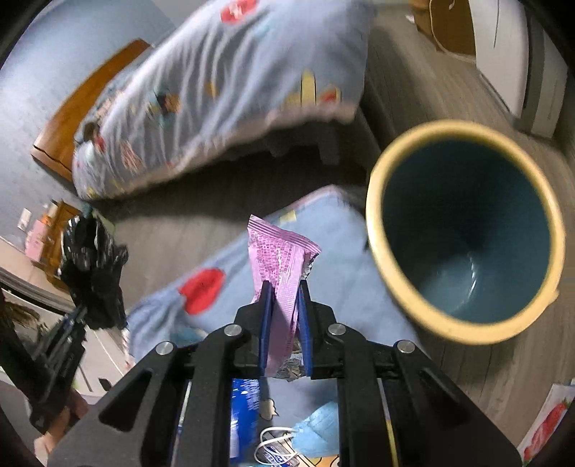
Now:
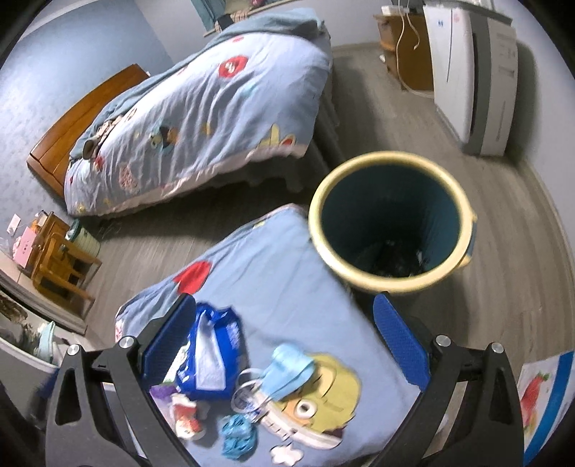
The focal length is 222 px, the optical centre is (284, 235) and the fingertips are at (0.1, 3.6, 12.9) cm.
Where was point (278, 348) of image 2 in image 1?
[317, 412]
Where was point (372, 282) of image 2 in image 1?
[454, 329]
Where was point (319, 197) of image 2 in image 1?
[379, 184]
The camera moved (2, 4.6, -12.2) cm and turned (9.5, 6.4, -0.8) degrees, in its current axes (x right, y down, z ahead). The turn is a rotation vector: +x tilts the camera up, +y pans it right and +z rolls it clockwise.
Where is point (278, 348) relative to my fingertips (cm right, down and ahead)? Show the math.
Same point in image 1: (317, 412)
Lens distortion: too large to triangulate
Estimated depth ≈ 24.9 cm
Right of the camera ≈ -0.7 cm
Down from the camera ≈ 14.0 cm
From the fingertips = (right, down, depth) - fingertips = (-0.7, 14.0, 24.9) - (0.1, 3.6, 12.9) = (-0.8, 10.4, 12.0) cm
Between the fingers? no
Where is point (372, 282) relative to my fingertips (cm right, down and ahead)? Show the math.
Same point in image 1: (454, 329)
Lens distortion: too large to triangulate
Estimated depth ≈ 24.9 cm
Right of the camera ≈ 10.7 cm
Down from the camera ≈ 5.7 cm
From the fingertips = (right, down, depth) - fingertips = (10.7, 5.7, 24.9) - (0.1, 3.6, 12.9) = (10.6, 2.1, 12.0) cm
Between the fingers? no
